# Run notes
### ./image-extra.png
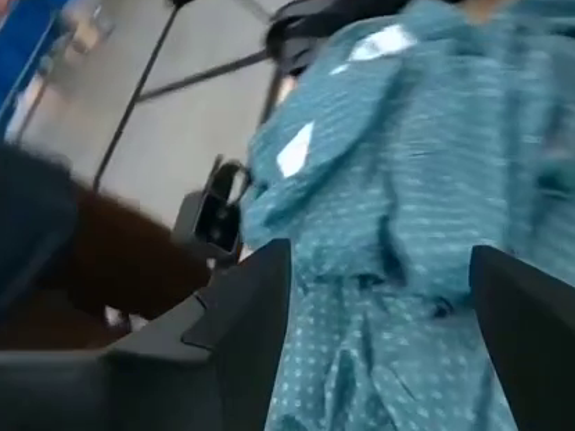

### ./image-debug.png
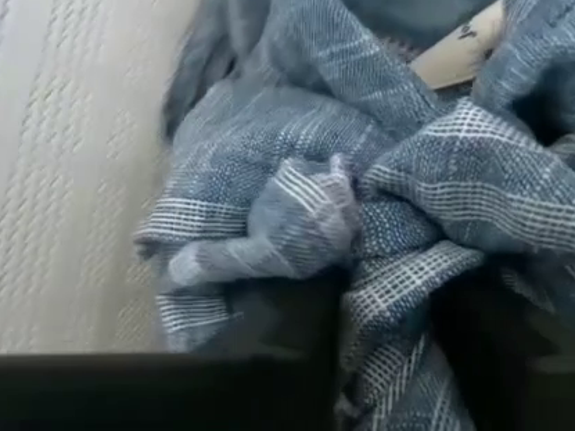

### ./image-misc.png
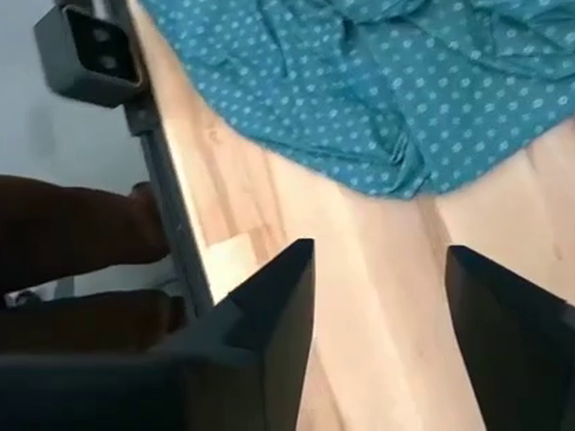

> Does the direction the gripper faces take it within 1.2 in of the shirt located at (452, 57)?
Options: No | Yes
No
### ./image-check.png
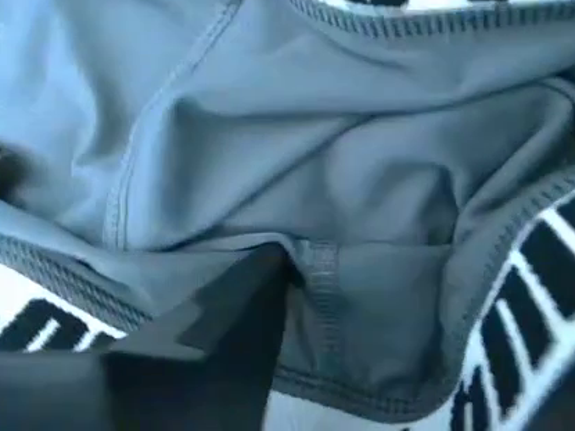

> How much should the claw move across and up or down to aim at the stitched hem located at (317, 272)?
0.6 in to the left; 0.1 in down
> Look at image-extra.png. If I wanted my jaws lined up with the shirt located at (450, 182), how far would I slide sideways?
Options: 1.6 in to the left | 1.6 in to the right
1.6 in to the right
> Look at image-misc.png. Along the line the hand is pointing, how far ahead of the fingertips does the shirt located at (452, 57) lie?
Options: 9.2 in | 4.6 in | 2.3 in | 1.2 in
4.6 in
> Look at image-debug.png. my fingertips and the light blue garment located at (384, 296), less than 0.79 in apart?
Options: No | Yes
No
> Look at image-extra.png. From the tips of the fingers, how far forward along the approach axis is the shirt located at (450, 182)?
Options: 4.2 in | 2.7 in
4.2 in
